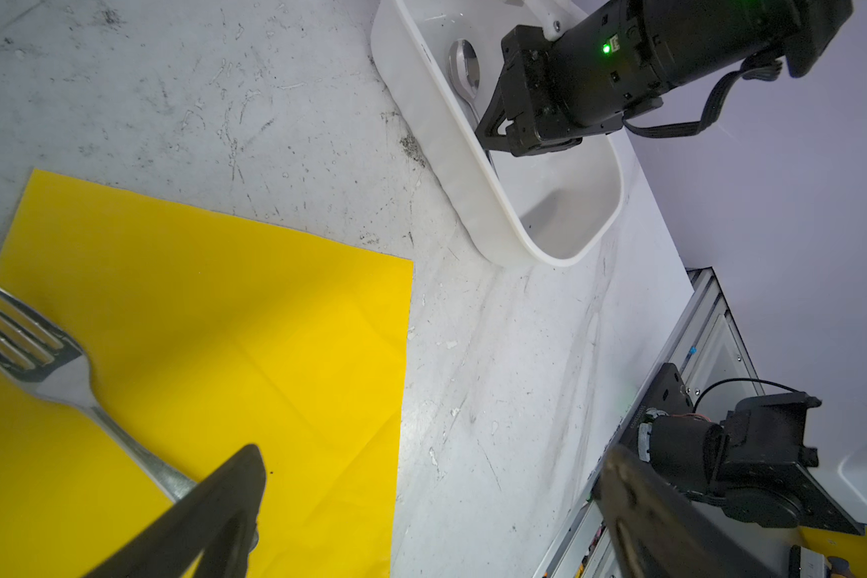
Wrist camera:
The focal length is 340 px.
Look at the yellow paper napkin at x=214, y=331. Is the spoon at x=464, y=65 farther from the camera than that, or closer? farther
Can you tell me if the yellow paper napkin at x=214, y=331 is right or left of the spoon at x=464, y=65 in this shot? left
which direction in depth does the silver fork at x=64, y=378 travel to get to the spoon at x=464, y=65: farther from the camera or closer to it? farther
Is the silver fork at x=64, y=378 farther left than the robot hand? Reply YES or NO. YES
Going by the photo, to move the silver fork at x=64, y=378 to where the white tray at x=433, y=133 is, would you go right or left? right
Which way does the white tray at x=433, y=133 have to go in the picture to reach the silver fork at x=64, y=378? Up or down? down
